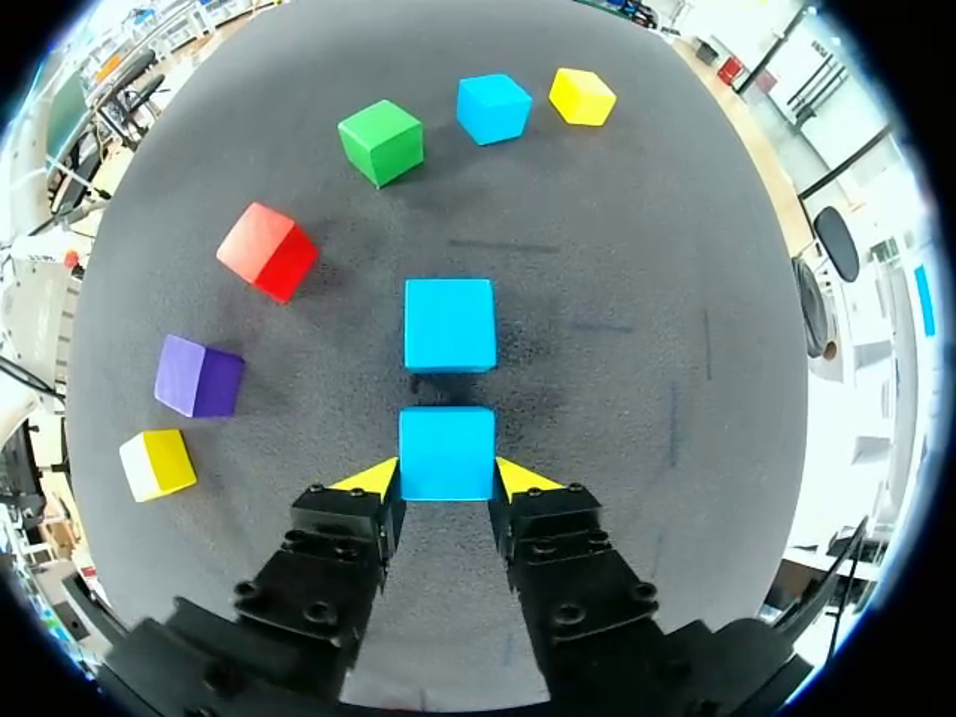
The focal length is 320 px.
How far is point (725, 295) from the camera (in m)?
0.15
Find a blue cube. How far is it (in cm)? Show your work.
Location: (445, 453)
Endpoints: (399, 454), (495, 454)
Span in pixels = 495 - 399 = 96 px
Physical span ≈ 3.0 cm
Depth = focal length × physical span / span in pixels = 320 × 3.0 / 96 = 10.0 cm
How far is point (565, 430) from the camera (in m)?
0.13
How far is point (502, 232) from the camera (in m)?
0.14
